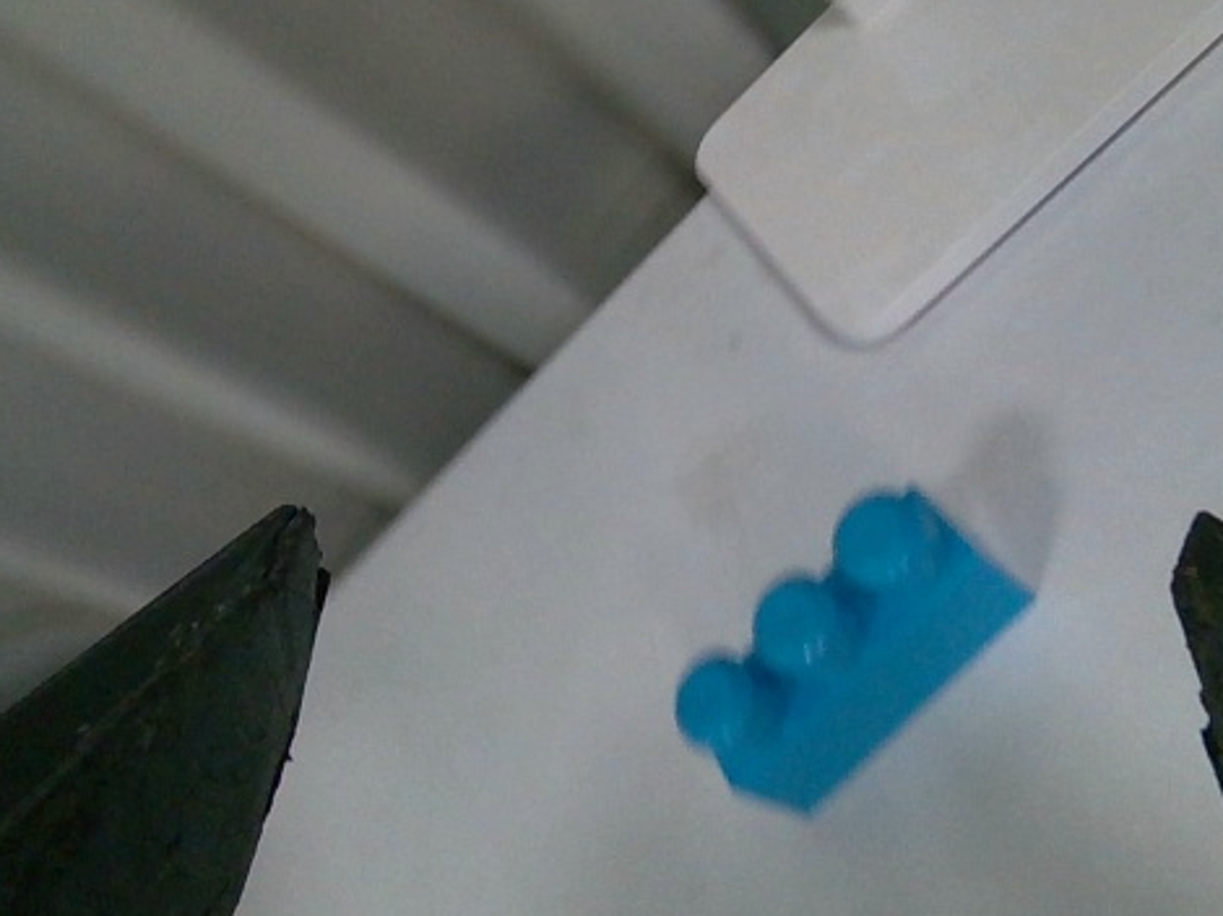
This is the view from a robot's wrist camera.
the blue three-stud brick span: 0.095 metres
